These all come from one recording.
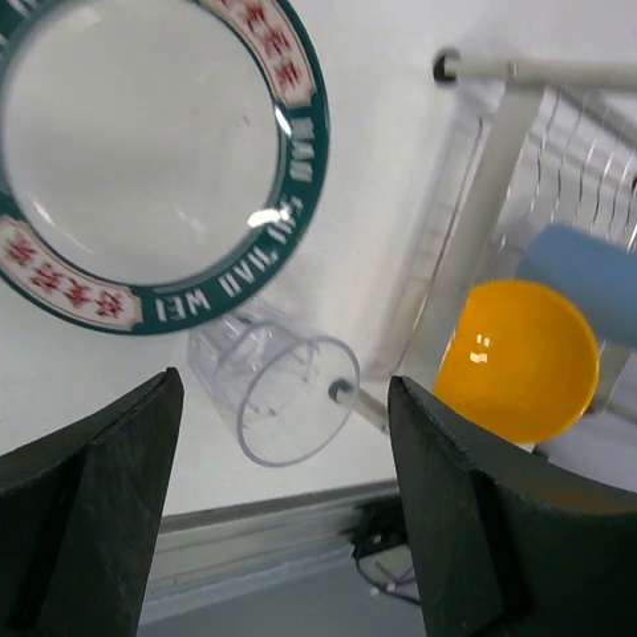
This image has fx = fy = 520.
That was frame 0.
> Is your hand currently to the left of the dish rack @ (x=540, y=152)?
yes
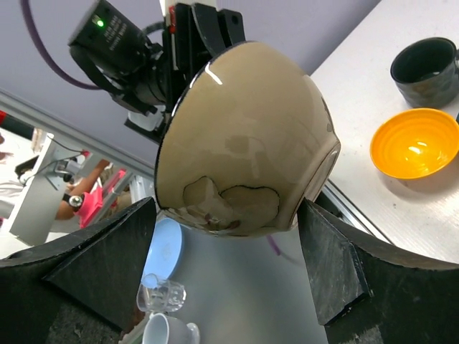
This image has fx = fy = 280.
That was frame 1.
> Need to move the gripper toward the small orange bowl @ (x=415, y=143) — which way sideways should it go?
right
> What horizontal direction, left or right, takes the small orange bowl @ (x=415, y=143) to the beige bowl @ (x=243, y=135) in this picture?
left
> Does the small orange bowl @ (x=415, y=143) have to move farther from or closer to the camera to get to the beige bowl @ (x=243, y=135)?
closer
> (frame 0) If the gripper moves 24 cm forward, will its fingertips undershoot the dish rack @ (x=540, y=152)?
yes
